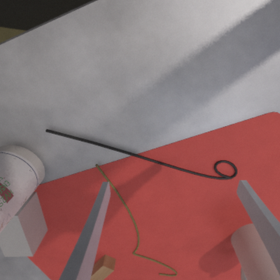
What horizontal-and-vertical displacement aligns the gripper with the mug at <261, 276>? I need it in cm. right: 12.8 cm and down: 17.9 cm
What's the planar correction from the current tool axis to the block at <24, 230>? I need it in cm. left: 18.5 cm and down: 11.9 cm
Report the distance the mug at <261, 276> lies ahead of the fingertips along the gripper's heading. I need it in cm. 2.1 cm
